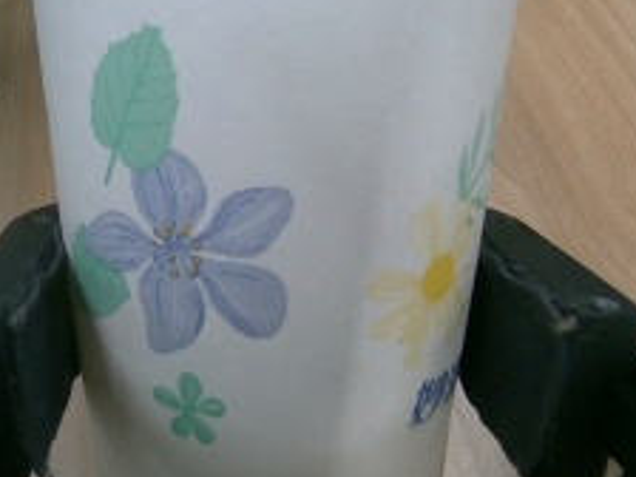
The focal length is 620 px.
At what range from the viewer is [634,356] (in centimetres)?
7.5

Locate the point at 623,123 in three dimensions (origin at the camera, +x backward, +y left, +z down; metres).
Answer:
(-0.274, -0.122, -0.047)

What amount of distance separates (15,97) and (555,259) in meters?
0.28

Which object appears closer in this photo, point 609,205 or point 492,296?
point 492,296

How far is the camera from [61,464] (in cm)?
18.8

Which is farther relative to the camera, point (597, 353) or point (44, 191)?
point (44, 191)

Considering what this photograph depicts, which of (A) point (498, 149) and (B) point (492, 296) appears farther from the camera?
(A) point (498, 149)

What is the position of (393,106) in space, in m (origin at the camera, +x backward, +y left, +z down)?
(-0.063, -0.007, -0.013)

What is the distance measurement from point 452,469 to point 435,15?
0.532 feet

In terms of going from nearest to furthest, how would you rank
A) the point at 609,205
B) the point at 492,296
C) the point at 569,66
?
the point at 492,296 < the point at 609,205 < the point at 569,66

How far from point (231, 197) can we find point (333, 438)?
33mm

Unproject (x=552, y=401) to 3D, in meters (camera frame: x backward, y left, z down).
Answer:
(-0.077, -0.026, 0.019)

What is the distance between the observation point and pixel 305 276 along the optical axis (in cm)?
6.8

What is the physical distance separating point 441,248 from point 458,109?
0.052 feet

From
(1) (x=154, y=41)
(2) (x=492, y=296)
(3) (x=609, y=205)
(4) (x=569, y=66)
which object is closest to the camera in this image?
(1) (x=154, y=41)

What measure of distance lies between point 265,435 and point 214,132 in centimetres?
3.7

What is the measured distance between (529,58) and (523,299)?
0.803ft

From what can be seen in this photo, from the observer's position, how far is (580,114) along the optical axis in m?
0.28

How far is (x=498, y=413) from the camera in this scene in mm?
87

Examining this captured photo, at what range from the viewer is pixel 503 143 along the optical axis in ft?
0.88

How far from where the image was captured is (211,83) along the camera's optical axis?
0.06 metres

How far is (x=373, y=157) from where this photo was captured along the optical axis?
64 millimetres

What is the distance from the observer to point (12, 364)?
0.06m
